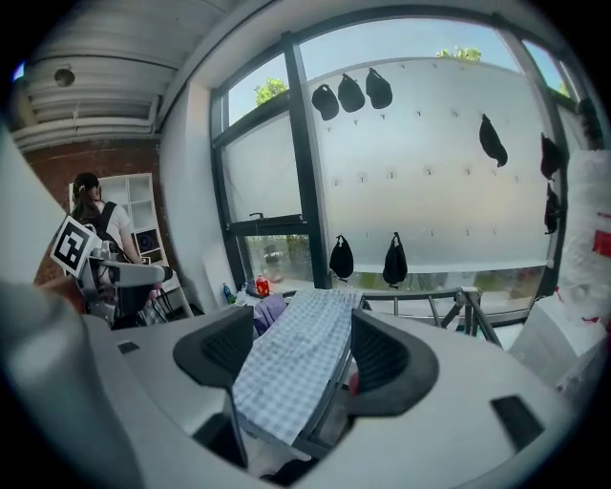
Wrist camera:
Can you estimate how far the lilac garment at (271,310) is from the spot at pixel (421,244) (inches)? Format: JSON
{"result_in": 31.4}
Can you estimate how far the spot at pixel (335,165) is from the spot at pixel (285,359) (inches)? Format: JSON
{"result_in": 34.5}
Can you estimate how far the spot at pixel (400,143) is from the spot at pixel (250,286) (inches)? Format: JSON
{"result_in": 63.7}
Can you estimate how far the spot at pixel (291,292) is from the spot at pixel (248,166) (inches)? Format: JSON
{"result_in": 38.1}
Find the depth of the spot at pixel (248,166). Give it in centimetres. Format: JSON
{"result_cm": 100.7}
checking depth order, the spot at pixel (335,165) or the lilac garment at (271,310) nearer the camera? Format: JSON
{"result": "lilac garment at (271,310)"}
